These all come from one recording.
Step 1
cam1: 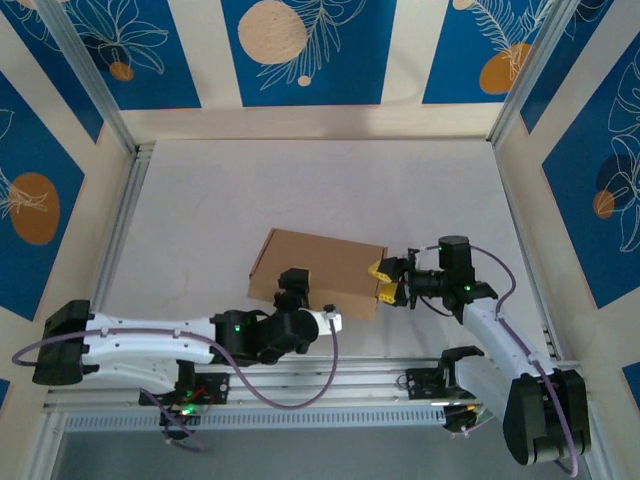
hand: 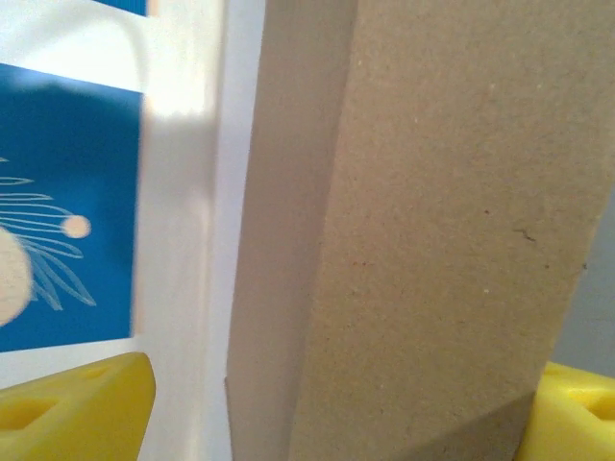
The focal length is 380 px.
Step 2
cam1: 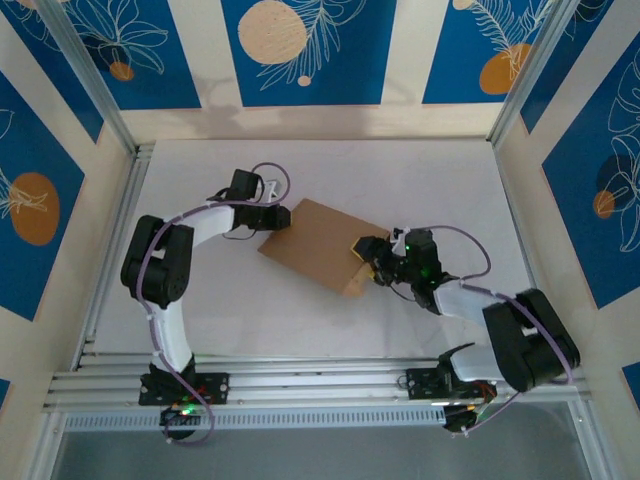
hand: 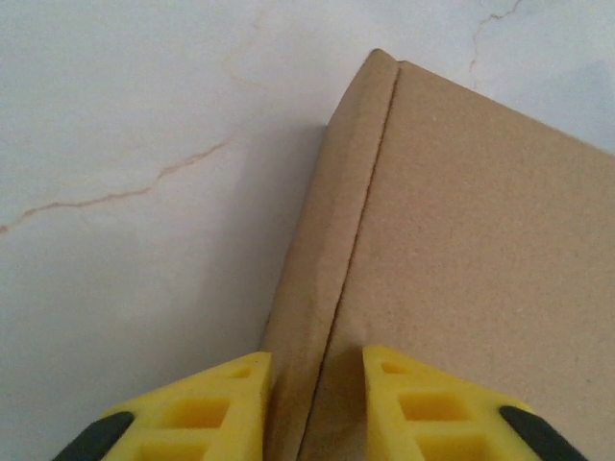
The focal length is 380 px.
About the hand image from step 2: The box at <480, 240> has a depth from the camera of 103 millimetres.
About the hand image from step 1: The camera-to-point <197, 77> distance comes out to 672 millimetres.
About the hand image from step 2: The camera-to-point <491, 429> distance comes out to 58 millimetres.
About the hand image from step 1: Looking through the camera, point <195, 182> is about 686 millimetres away.
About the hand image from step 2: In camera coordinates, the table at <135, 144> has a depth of 114 millimetres.
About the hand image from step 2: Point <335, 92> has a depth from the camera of 154 millimetres.
